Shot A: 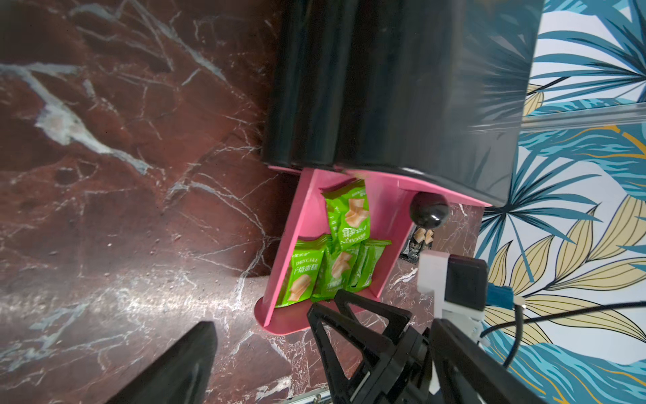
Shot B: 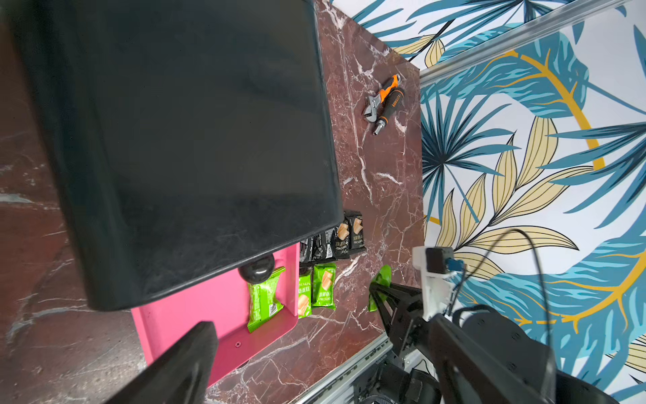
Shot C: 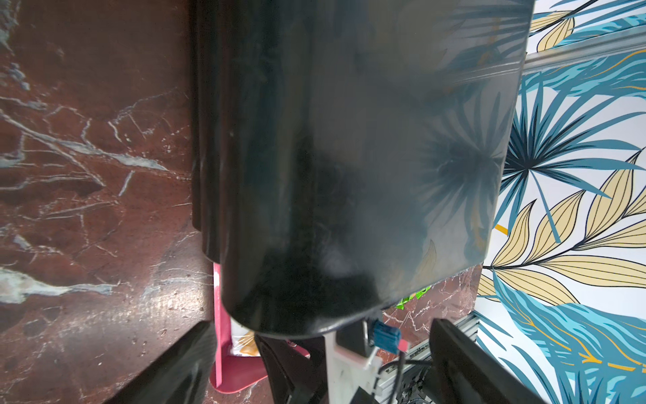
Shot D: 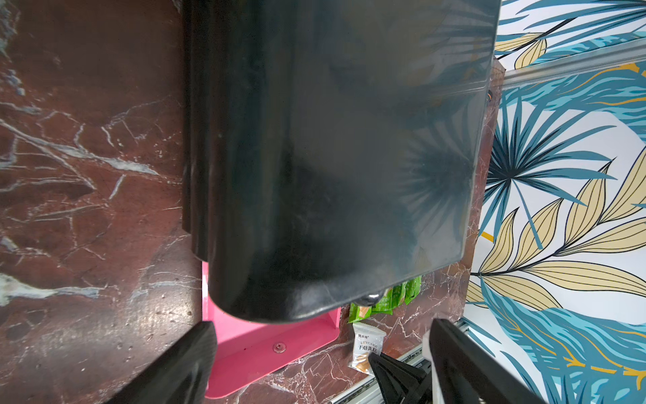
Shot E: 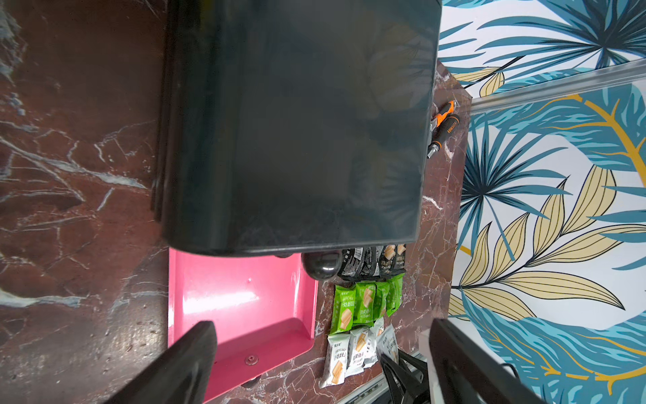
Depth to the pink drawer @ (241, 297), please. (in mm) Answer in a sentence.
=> It's about 285 mm away.
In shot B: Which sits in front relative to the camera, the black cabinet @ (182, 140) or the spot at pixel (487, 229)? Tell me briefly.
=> The black cabinet @ (182, 140), by the look of it.
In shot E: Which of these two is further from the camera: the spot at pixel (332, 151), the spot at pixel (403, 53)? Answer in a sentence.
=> The more distant is the spot at pixel (403, 53).
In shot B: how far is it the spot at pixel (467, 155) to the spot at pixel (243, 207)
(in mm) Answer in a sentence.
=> The distance is about 738 mm.
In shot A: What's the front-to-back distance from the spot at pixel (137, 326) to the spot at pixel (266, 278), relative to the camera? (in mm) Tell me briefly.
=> By about 73 mm.
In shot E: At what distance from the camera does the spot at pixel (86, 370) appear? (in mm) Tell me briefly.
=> 203 mm or so.
